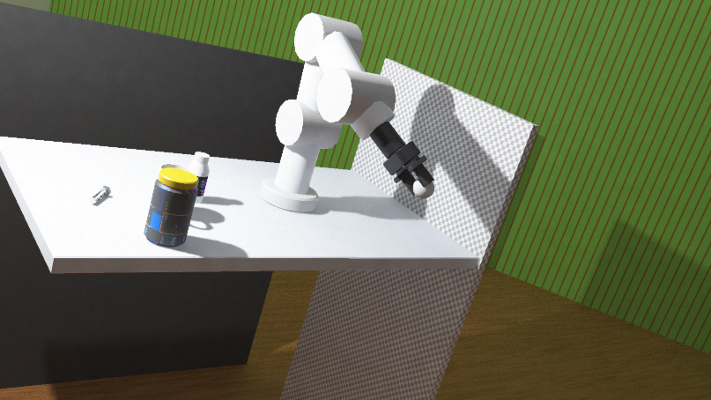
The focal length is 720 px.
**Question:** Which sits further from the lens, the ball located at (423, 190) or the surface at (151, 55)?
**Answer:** the surface at (151, 55)

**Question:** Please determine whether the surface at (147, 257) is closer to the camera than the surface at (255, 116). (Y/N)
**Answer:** Y

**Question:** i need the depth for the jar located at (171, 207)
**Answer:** ~121 centimeters

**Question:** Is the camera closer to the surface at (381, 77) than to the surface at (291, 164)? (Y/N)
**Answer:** Y

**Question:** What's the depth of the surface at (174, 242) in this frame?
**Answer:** ~124 centimeters

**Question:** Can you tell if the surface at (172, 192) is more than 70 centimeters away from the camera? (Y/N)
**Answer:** Y

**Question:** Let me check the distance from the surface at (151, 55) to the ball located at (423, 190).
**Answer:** ~95 centimeters

